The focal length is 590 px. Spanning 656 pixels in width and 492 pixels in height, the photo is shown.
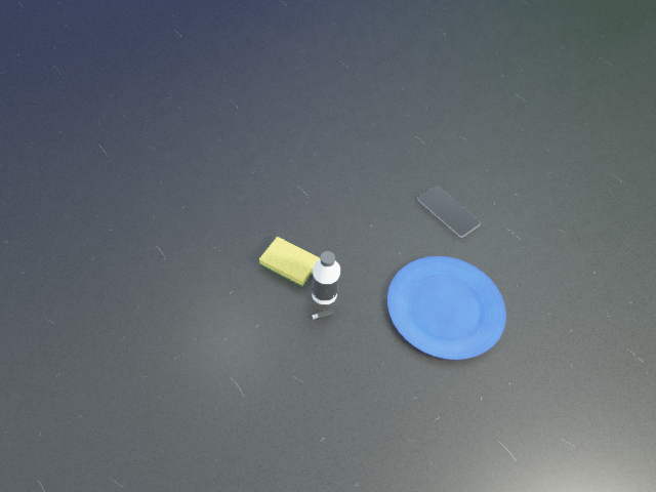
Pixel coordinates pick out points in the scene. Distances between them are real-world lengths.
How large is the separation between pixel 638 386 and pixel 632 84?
102.3 centimetres

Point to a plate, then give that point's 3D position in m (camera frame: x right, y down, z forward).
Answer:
(446,308), at (0.256, 0.134, 1.268)

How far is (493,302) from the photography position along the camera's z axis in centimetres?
127.4

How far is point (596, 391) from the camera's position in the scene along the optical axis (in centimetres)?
117.7

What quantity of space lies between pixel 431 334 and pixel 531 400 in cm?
23.1

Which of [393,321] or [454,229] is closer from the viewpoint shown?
[393,321]

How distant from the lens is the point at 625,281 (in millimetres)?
1343

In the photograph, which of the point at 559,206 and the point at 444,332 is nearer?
the point at 444,332

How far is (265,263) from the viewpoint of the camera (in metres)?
1.293

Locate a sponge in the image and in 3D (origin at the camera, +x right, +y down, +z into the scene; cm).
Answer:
(288, 261), at (-8.7, 3.5, 129.2)

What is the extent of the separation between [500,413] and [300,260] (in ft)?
1.693

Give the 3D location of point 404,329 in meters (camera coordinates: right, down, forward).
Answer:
(0.159, 0.174, 1.221)

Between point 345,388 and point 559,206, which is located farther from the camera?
point 559,206

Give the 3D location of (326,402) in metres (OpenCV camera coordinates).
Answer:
(-0.003, 0.302, 1.131)

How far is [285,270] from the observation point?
1278 mm

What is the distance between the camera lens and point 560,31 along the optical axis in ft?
6.336

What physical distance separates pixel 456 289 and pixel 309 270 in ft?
1.081

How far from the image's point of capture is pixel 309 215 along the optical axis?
1405 mm

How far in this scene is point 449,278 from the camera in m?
1.314

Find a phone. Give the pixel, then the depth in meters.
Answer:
(448, 211), 1.427 meters

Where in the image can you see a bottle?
[325,279]
